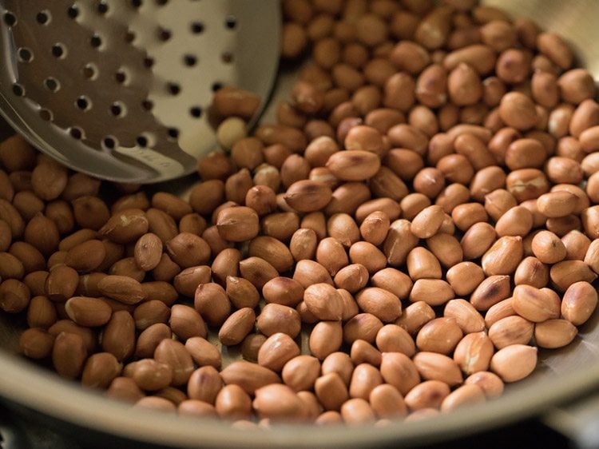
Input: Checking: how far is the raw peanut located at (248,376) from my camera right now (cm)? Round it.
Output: 29
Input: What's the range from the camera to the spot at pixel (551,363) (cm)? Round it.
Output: 30
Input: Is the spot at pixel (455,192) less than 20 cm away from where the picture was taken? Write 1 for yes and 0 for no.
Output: 0
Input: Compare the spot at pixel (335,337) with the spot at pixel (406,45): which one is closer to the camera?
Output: spot at pixel (335,337)
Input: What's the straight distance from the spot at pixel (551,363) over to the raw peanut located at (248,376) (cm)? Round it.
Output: 8
